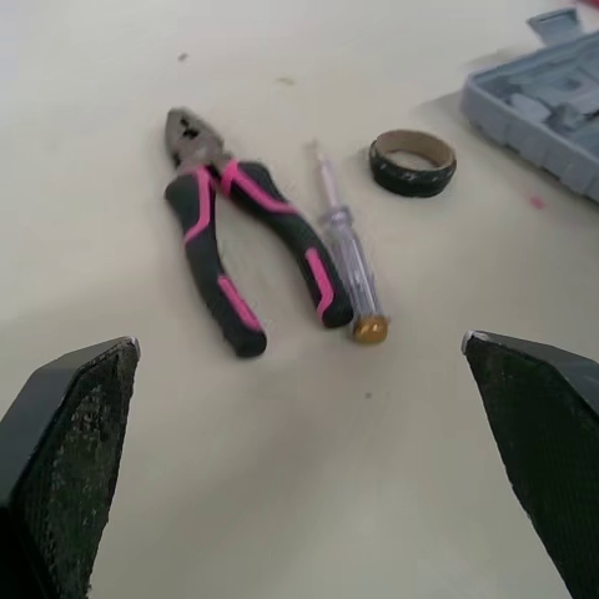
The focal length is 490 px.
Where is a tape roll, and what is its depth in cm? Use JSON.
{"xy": [411, 181], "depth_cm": 22.7}
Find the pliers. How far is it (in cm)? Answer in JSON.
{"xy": [205, 167], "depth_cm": 21.9}
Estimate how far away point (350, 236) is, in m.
0.203
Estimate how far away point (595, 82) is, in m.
0.277
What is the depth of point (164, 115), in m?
0.270
